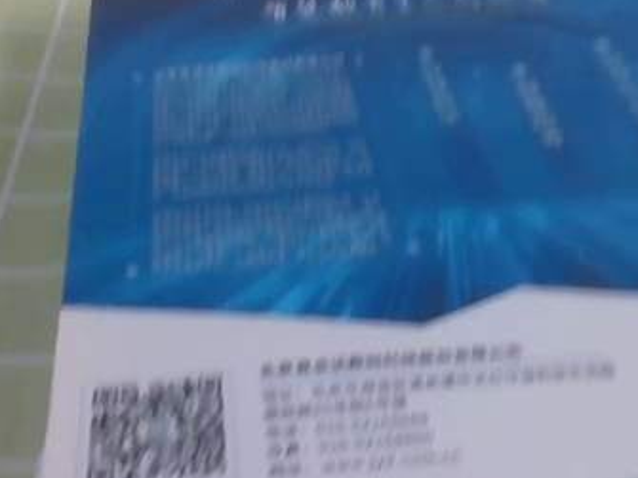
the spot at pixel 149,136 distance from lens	31.9 cm.
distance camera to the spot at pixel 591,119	32.1 cm.
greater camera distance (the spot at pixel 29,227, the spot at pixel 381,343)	The spot at pixel 29,227.
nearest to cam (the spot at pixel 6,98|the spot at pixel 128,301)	The spot at pixel 128,301.
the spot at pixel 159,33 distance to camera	36.7 cm.
